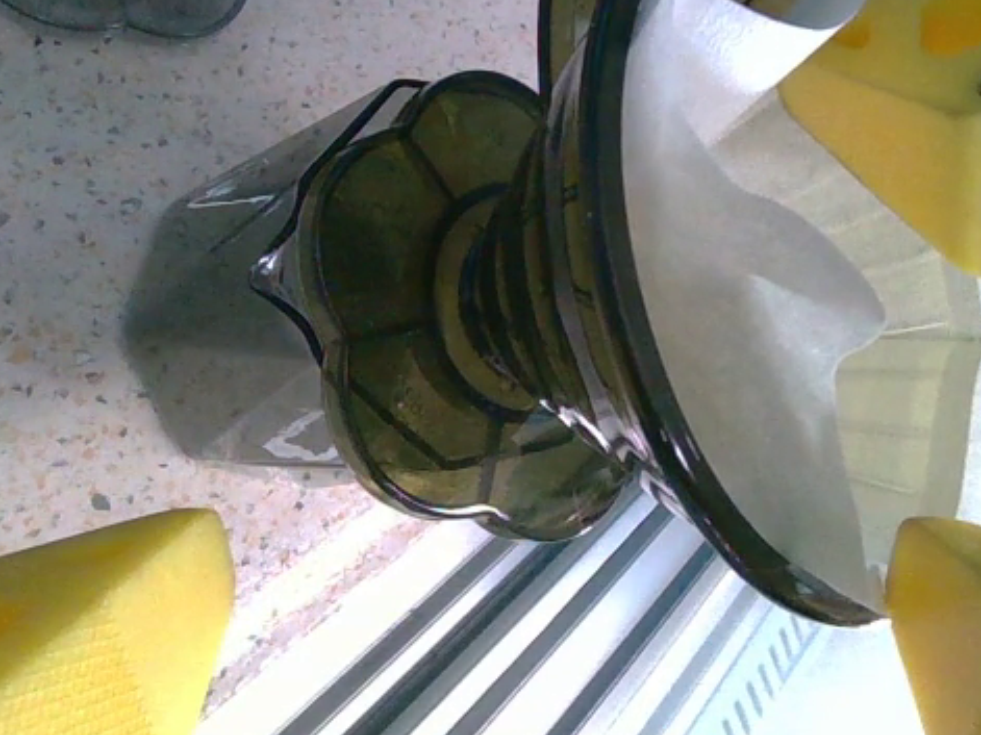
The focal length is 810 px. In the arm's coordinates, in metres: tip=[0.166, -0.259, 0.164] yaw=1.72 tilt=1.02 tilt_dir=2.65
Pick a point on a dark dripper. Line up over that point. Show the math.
Dark dripper: at (442, 305)
Where the gripper would land: (132, 521)
Gap right in the picture ≈ 0.019 m
Gap up in the picture ≈ 0.042 m
Picture right, in the arm's axes = (cos(yaw), sin(yaw)) = (cos(1.72), sin(1.72)) = (-0.149, 0.989)
Picture up, in the arm's axes = (-sin(yaw), cos(yaw)) = (-0.989, -0.149)
Move = gap right × picture right + gap up × picture up = 0.019 × (-0.149, 0.989) + 0.042 × (-0.989, -0.149) = (-0.044, 0.013) m
New position = tip + move = (0.166, -0.259) + (-0.044, 0.013) = (0.122, -0.246) m
Distance to move = √((-0.044)² + 0.013²) = 0.046 m
Lined up before moving (within 0.02 m)? 0.046 ≥ 0.02, so no
